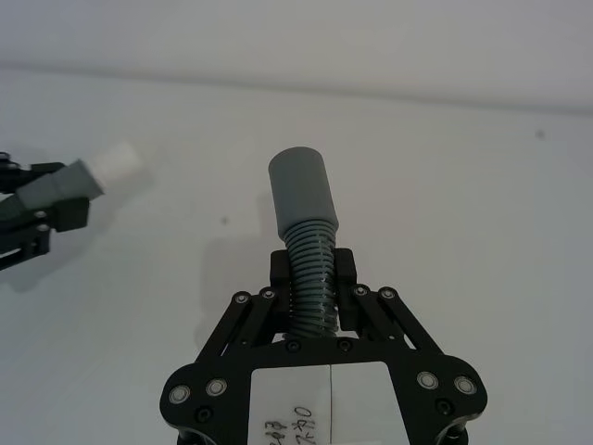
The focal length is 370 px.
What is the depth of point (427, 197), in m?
0.223
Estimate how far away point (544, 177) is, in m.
0.230
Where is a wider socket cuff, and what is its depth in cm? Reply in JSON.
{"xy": [301, 191], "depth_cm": 17.1}
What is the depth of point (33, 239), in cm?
17.3
